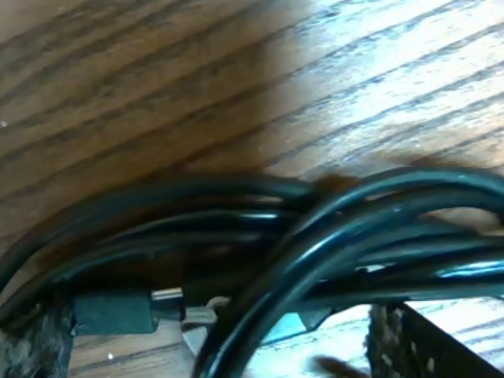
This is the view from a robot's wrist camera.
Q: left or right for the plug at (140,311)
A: left
